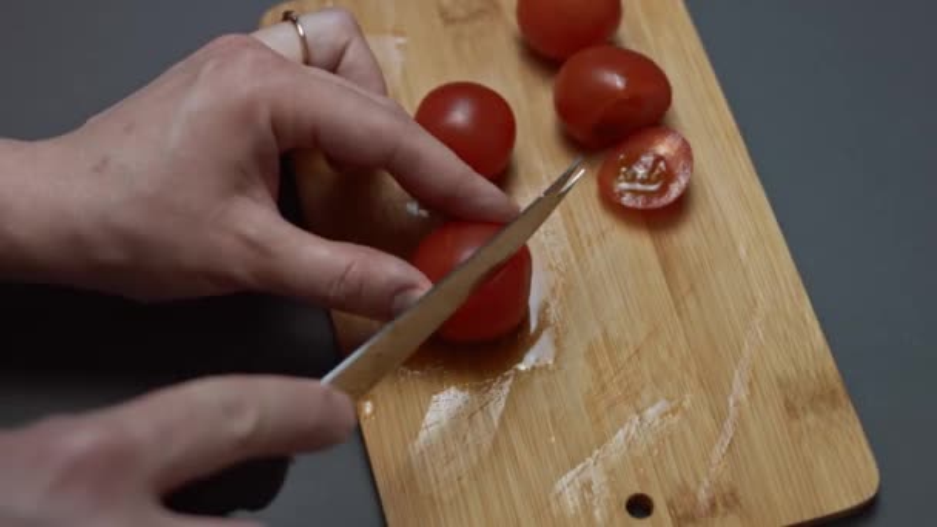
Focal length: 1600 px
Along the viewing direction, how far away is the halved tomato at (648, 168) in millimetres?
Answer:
502
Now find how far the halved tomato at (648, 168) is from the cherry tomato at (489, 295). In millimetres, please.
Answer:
74
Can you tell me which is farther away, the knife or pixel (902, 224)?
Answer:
pixel (902, 224)
